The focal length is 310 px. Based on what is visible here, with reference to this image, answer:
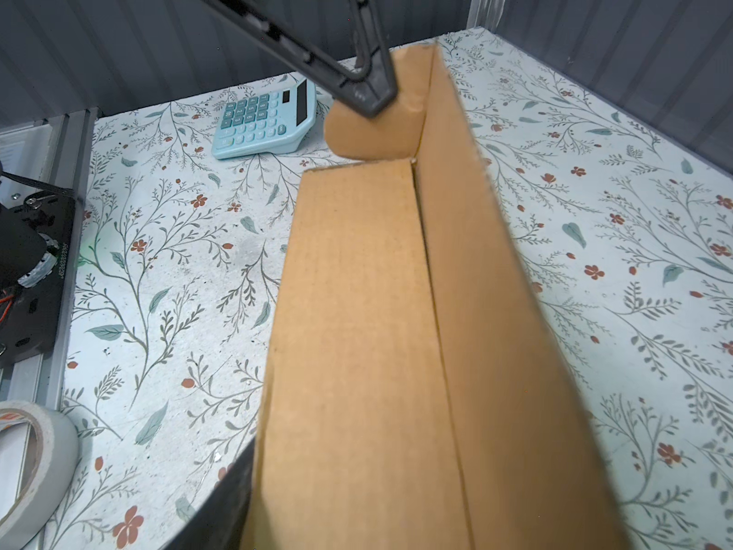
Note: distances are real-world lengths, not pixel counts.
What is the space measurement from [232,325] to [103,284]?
5.74 inches

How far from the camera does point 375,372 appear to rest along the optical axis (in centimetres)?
7.6

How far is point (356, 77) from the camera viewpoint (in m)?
0.110

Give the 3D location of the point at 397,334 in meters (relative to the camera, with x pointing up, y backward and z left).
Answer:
(-0.015, -0.082, -0.008)

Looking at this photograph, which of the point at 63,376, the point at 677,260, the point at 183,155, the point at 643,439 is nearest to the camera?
the point at 643,439

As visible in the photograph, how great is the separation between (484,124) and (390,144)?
0.370 m

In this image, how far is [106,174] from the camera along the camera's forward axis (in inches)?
15.54

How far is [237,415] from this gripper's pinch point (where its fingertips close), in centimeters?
17.8

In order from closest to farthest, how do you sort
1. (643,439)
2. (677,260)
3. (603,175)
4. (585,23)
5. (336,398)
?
(336,398), (643,439), (677,260), (603,175), (585,23)

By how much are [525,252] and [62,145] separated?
62.4cm

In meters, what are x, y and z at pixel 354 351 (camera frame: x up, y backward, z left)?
(-0.018, -0.080, 0.003)

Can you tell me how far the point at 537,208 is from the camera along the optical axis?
1.116ft

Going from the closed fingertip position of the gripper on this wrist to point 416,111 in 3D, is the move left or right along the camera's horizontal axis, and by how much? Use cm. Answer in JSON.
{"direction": "right", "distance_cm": 1.9}

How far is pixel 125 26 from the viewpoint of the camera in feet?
1.454

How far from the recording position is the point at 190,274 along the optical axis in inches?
12.07

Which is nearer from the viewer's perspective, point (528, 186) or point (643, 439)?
point (643, 439)

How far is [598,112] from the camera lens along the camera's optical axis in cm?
43.6

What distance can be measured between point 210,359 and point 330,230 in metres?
0.209

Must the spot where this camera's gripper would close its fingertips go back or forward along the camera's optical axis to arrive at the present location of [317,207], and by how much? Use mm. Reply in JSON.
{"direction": "forward", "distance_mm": 19}

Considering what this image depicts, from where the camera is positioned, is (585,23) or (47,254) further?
(585,23)

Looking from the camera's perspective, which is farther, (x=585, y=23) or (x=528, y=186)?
(x=585, y=23)

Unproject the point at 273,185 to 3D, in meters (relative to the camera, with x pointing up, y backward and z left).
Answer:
(0.101, -0.373, 0.114)

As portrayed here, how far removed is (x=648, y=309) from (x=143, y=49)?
71.7 cm

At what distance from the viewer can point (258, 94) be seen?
1.603 ft

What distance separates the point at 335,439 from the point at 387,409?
0.043 feet

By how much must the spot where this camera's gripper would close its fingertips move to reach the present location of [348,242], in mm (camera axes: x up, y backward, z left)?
(59, -8, 6)

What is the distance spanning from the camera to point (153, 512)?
0.673 ft
